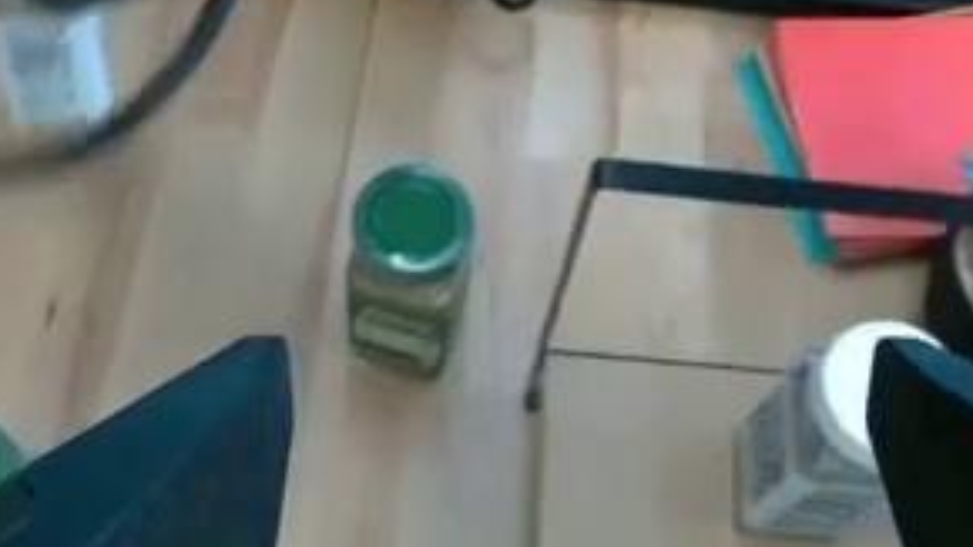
Someone meant to say 'the left one' of the green-capped spice jar at (414, 229) and the white-capped jar at (810, 474), as the camera sees them, but said 'the right one' by mistake. Which did they intend, the green-capped spice jar at (414, 229) or the white-capped jar at (810, 474)?
the green-capped spice jar
If a bug swapped left and right in a detector, which object would it wrongly call the left one, the green-capped spice jar at (414, 229) or the white-capped jar at (810, 474)?
the white-capped jar
